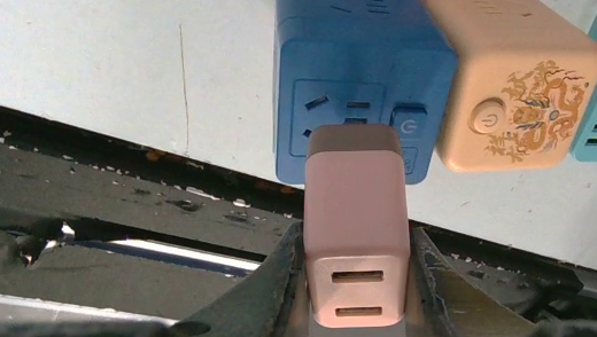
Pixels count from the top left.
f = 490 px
Who's farther from the camera here, the cream cube located at column 516, row 85 or the pink plug located at column 358, row 194?
The cream cube.

depth from camera for the blue cube located at column 366, row 62
Give it in mm.
~160 millimetres.

I want the one farther from the camera, pixel column 549, row 124 or pixel column 264, row 111.
Pixel column 264, row 111.

Which one is more distant from the lens: pixel column 524, row 44 or pixel column 403, row 274?
Pixel column 524, row 44.

Range to pixel column 209, row 181 in mm?
~301 millimetres.

How far is pixel column 215, row 203 from me, looking through this camera in mm?
~304 millimetres.

Check whether the distance from the camera to pixel column 564, row 12 exceeds 400 millimetres.
No.

